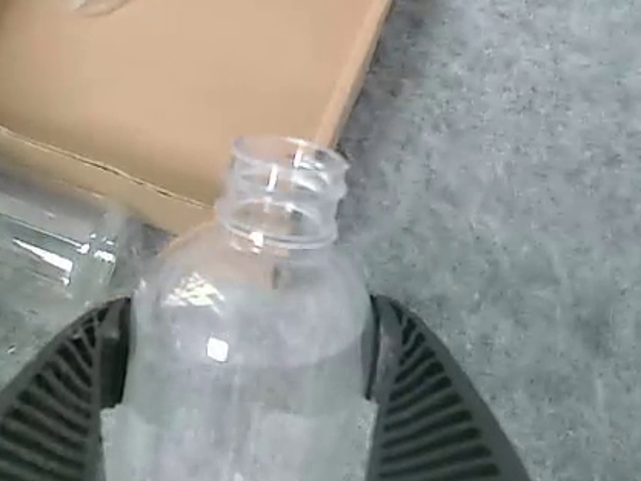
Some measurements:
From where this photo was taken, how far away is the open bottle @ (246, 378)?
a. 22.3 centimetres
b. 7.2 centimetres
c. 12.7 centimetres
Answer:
c
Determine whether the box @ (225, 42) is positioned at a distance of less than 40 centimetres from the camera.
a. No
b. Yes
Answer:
b
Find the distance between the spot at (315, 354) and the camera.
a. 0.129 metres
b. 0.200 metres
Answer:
a
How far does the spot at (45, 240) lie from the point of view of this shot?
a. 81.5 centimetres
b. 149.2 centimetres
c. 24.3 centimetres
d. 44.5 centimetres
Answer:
c
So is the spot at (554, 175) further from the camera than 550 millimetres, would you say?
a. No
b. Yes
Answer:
a
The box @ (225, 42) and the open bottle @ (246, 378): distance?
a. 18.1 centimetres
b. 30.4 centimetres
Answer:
a
